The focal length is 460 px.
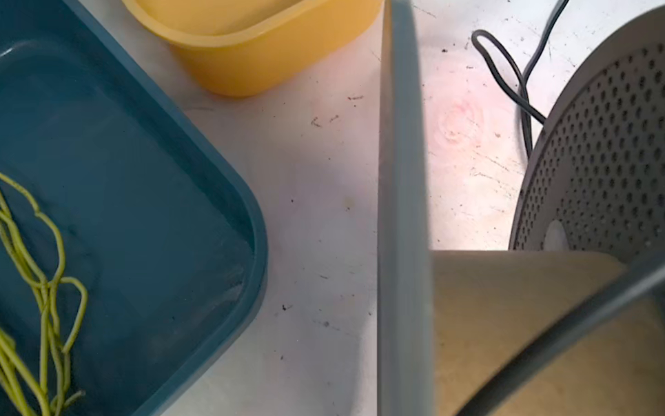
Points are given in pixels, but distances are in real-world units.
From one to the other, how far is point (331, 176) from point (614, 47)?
0.20m

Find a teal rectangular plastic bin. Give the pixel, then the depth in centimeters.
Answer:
[179,175], 30.1 centimeters

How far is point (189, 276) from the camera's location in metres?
0.28

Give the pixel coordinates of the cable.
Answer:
(574, 325)

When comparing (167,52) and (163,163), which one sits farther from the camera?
(167,52)

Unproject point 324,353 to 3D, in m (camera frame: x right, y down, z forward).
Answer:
(-0.003, 0.081, 0.266)

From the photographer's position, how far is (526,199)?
18.0 cm

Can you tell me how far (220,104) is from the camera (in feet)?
1.05

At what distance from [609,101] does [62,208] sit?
0.29m

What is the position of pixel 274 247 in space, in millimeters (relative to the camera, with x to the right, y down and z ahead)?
(-33, 25, 288)

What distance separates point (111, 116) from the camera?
316mm

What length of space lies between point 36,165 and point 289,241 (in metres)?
0.15

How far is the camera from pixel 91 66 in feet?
1.05

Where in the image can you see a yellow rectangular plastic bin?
(251,61)

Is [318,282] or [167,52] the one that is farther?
[167,52]

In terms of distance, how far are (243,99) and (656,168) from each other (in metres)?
0.26

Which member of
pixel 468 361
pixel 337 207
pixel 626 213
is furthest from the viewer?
pixel 337 207

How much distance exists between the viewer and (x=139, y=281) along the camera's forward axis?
282mm

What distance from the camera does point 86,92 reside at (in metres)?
0.32

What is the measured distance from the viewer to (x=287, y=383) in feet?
0.86
